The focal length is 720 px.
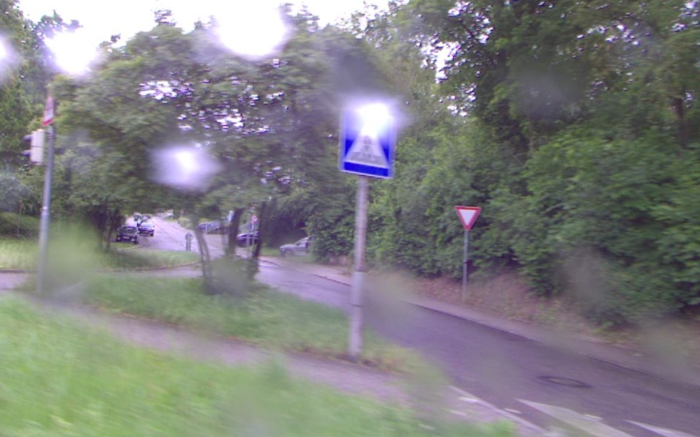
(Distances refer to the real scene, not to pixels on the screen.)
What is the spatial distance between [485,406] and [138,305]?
629 centimetres

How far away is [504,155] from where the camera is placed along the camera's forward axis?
25884 mm

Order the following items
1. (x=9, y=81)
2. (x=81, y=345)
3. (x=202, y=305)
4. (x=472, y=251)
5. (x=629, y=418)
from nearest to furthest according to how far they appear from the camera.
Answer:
(x=81, y=345) < (x=629, y=418) < (x=202, y=305) < (x=472, y=251) < (x=9, y=81)

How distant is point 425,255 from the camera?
27.1 metres

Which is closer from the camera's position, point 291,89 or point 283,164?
point 291,89

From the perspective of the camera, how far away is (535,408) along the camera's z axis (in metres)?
8.30

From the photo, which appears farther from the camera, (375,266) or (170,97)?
(375,266)

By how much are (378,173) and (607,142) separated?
26.9 ft

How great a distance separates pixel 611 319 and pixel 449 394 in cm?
950

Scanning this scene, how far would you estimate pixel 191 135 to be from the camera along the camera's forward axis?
1199 centimetres

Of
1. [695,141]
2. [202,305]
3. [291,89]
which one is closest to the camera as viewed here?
[291,89]

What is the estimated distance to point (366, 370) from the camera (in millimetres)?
9261

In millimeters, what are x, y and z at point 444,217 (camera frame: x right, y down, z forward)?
(3255, -7, 25323)

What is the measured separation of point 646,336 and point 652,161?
414cm

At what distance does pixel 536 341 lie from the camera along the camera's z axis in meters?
16.4

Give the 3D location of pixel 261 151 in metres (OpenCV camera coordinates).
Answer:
(-1.39, -1.00, 11.27)

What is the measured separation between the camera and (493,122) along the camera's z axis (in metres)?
28.2

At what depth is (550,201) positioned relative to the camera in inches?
800

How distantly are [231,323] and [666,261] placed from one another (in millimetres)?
9684

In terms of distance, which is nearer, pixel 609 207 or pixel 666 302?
pixel 666 302

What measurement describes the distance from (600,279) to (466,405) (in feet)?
32.5

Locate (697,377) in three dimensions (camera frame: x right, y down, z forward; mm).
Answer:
(6014, 2672, 12826)

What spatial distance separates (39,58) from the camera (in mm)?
42372
